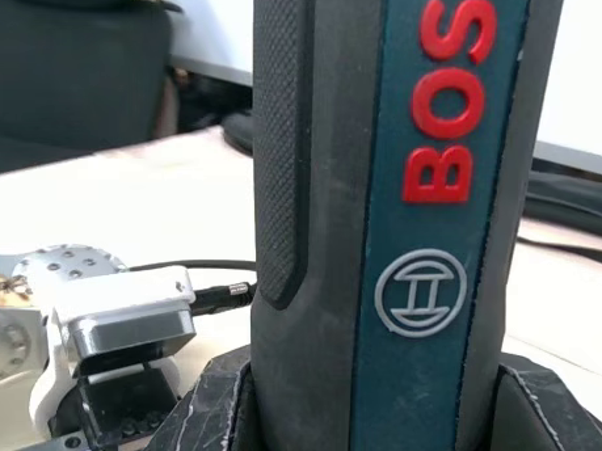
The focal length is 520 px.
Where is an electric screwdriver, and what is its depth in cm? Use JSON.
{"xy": [398, 98], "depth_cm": 5.7}
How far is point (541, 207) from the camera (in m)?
0.58
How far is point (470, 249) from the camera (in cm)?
6.4
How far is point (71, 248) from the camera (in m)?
0.26
